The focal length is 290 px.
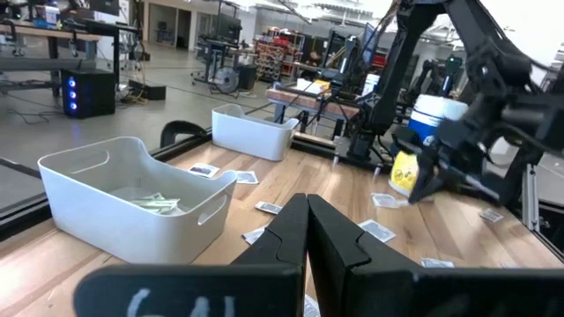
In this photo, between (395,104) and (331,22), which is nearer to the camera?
(395,104)

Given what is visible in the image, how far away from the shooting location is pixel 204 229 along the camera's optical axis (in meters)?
0.321

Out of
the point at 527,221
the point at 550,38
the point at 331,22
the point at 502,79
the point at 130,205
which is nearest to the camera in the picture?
the point at 130,205

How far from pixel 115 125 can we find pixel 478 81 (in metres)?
3.205

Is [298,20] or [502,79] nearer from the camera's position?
[502,79]

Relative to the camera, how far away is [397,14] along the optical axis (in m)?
0.604

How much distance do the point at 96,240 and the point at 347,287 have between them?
1.111 feet

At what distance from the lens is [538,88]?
1.372 ft

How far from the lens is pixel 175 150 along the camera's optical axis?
59.0cm

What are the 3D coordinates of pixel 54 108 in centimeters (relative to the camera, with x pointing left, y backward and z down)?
(250.3, -307.7, -58.5)

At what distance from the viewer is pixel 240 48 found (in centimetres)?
434.4

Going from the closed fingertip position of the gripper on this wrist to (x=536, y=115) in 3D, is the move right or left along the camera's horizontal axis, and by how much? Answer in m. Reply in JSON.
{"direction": "right", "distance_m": 0.318}

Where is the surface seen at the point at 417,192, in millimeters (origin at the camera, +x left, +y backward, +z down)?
(-211, -450, 47)

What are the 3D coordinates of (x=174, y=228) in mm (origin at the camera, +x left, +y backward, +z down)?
(105, -271, 63)

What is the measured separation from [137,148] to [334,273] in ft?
1.392

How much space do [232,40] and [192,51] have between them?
0.939 m

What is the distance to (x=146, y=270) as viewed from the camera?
0.035 meters

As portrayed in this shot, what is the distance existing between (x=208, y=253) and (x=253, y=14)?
4.647 m

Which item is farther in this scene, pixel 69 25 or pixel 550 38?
pixel 550 38

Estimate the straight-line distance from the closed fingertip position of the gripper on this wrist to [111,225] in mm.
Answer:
263

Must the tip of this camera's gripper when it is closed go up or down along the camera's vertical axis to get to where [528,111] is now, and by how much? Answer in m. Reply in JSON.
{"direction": "up", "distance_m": 0.087}

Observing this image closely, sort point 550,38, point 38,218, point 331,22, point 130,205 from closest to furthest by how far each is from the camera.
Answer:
1. point 130,205
2. point 38,218
3. point 550,38
4. point 331,22

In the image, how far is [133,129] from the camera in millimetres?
2869

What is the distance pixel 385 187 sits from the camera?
645 mm

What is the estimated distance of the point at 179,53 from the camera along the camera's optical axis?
4905 mm

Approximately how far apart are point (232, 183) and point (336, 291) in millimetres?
293

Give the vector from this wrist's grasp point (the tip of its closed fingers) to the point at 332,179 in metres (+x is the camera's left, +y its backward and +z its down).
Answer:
(-0.097, -0.523, 0.018)
